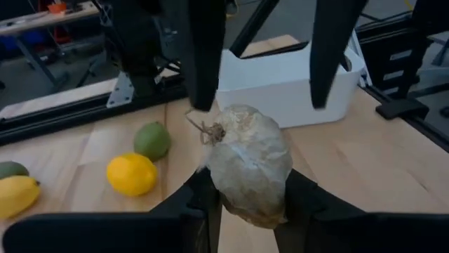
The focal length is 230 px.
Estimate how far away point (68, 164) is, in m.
0.36
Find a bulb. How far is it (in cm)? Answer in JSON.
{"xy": [250, 161], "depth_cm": 7.9}
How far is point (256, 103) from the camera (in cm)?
30.0
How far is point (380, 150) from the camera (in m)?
0.28
